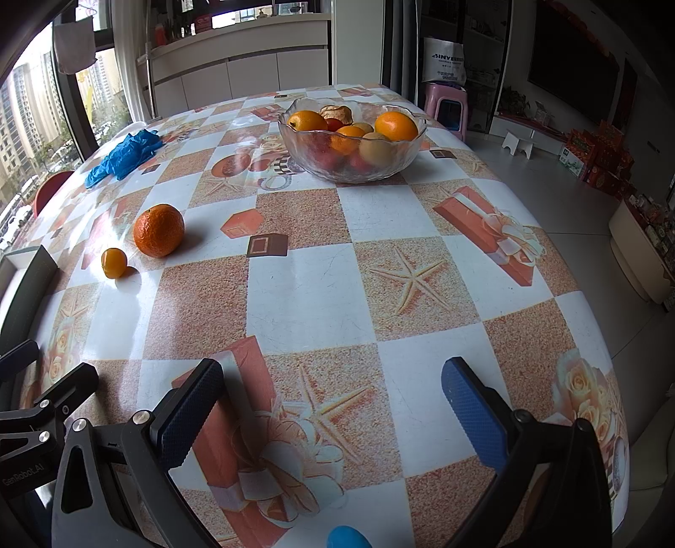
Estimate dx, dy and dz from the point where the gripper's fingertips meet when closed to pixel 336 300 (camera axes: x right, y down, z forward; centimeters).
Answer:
(0.2, -3.0, 0.5)

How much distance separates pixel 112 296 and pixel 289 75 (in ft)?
5.031

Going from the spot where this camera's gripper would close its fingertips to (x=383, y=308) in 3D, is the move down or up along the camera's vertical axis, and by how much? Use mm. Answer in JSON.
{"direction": "up", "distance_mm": 26}

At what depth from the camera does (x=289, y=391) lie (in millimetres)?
107

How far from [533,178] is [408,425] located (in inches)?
84.00

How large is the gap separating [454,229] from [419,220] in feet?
0.086

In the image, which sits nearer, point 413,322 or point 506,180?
point 413,322

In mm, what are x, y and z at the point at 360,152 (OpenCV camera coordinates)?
(20, -93, 160)

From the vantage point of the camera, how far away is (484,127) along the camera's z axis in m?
1.572

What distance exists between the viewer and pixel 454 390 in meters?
0.094

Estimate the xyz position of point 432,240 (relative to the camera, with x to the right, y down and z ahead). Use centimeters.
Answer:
(6.6, -3.1, 15.9)

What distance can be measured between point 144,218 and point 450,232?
0.207m

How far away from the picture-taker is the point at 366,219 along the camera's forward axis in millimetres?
171

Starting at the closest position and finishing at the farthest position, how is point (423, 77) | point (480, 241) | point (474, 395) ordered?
point (474, 395) < point (480, 241) < point (423, 77)

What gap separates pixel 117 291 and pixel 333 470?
17.6 cm

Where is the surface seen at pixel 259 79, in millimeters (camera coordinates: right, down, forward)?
(-407, -1180, 1069)

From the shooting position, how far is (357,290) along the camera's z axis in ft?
0.451

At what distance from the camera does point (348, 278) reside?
14.2 cm

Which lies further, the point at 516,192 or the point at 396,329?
the point at 516,192

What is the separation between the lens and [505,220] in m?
0.167

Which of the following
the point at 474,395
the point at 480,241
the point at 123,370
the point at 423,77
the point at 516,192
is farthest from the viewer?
the point at 516,192

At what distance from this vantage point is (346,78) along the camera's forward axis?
106.2 cm

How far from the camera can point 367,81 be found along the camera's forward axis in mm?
1073

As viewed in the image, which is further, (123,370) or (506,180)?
(506,180)

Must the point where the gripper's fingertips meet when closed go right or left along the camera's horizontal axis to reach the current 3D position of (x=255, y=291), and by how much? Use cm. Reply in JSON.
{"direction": "left", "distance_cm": 4.2}

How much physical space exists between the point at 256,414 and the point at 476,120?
2352 millimetres

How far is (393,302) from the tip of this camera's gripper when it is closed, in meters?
0.043
